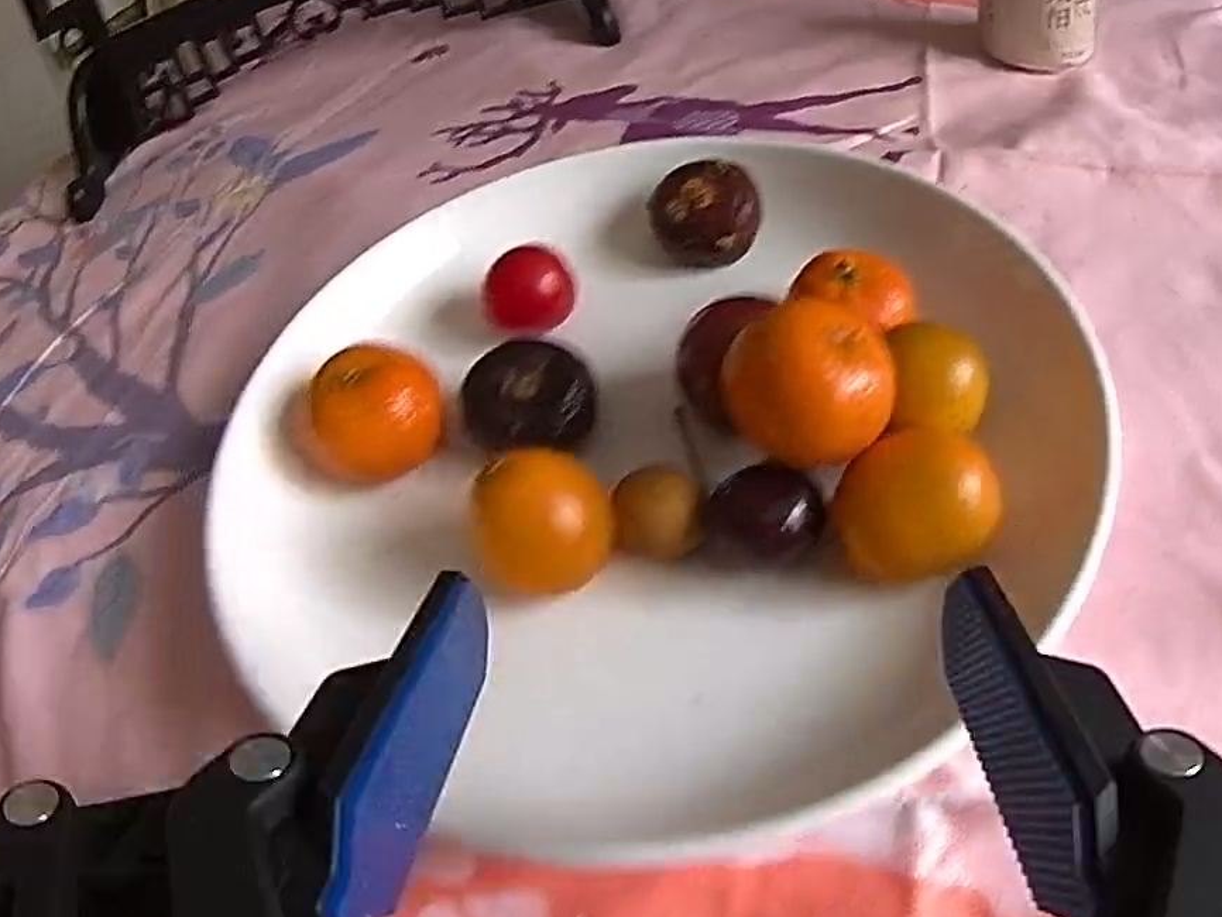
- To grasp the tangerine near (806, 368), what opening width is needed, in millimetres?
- It measures about 40mm.
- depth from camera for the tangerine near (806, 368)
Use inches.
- 7.8in.
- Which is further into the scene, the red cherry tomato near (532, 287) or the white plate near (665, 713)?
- The red cherry tomato, I'd say.
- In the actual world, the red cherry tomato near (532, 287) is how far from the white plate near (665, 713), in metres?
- I get 0.146m.
